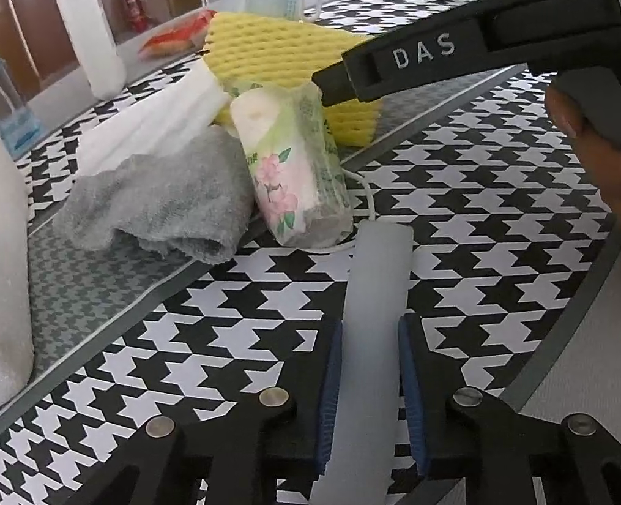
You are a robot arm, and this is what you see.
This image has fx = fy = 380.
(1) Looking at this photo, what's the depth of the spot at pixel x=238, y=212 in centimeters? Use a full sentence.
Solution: The depth of the spot at pixel x=238, y=212 is 14.3cm.
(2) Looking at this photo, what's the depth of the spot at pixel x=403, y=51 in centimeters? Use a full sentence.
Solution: The depth of the spot at pixel x=403, y=51 is 9.6cm.
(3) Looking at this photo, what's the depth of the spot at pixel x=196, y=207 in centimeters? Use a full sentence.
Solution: The depth of the spot at pixel x=196, y=207 is 13.6cm.
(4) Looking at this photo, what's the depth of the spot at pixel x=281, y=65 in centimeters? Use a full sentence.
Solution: The depth of the spot at pixel x=281, y=65 is 18.6cm.
